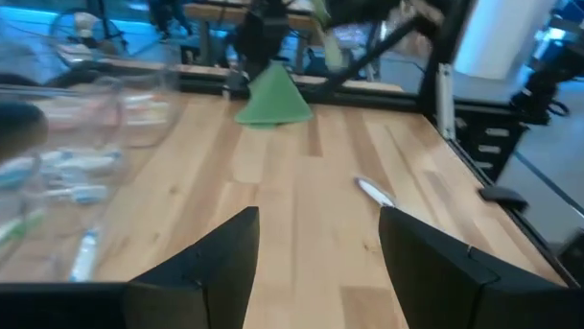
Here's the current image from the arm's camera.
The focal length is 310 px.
Of the two, the point at column 378, row 115 and the point at column 35, row 267, the one nearest the camera is the point at column 35, row 267.
A string stretched from the point at column 533, row 189 to the point at column 35, row 267 would measure 257.7 centimeters.
The point at column 202, row 218 is more remote from the camera than the point at column 375, row 292 by 6.1 centimeters.
The camera is separated from the point at column 533, row 189 by 205.4 centimeters.
Looking through the camera, the point at column 579, row 223 is about 178.0 centimeters away.
As far as I can tell, the point at column 161, row 201 is 35.7 centimeters from the camera.
The point at column 378, row 115 and the point at column 579, row 223 sit about 195.3 centimeters from each other.
